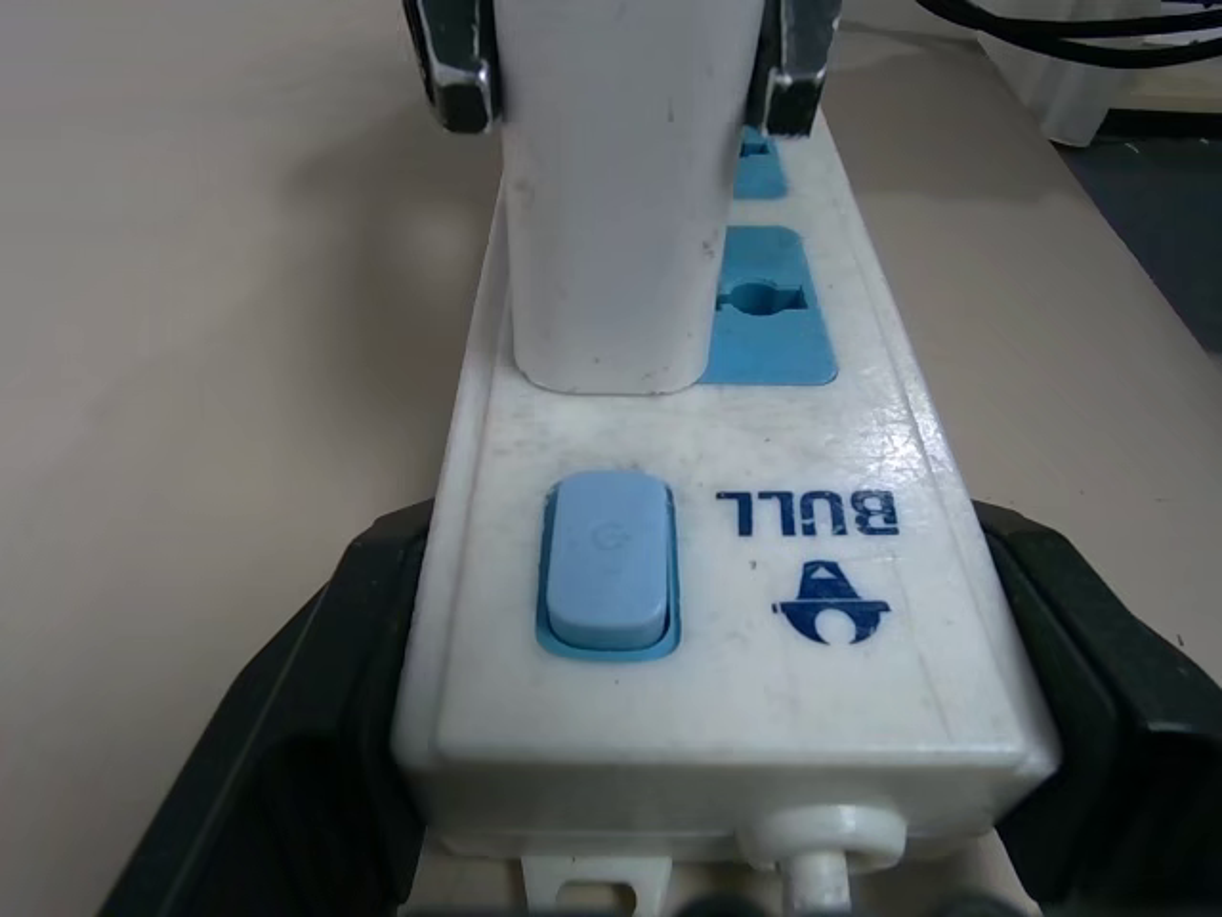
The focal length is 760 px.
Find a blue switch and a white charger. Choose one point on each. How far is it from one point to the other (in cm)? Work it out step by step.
Blue switch: at (606, 568), depth ≈ 6.9 cm
White charger: at (642, 193), depth ≈ 7.2 cm
Offset in the image plane ≈ 3.5 cm
Depth offset = 7.2 - 6.9 = 0.3 cm
Total distance = √(offset in the image plane² + depth offset²) = √(3.5² + 0.3²) = 3.5 cm
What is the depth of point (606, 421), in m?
0.08
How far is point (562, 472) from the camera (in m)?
0.08
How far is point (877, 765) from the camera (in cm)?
6.3
